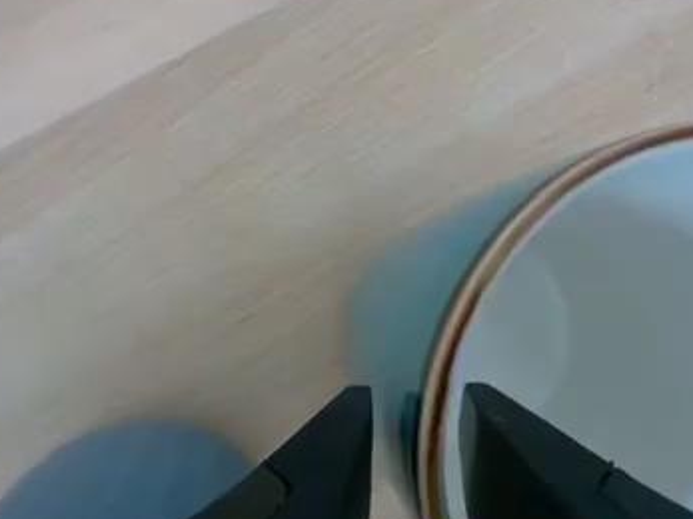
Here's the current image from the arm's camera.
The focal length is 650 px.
<question>Going by depth from the camera, is point (x=572, y=472) the nearer one relative to point (x=120, y=148)?</question>
<answer>yes</answer>
<question>Measure the straight-line distance from point (x=112, y=144) to point (x=572, y=472). Answer in mm.</question>
<answer>169 mm</answer>
<question>i need the depth for point (x=524, y=302)
Answer in mm.</question>
<answer>201 mm</answer>
<question>Tell me the distance between point (x=120, y=148) and point (x=524, y=302). Answer in mm.</question>
<answer>132 mm</answer>
<question>Let me know the depth of point (x=112, y=144). Answer in mm.</question>
<answer>197 mm</answer>
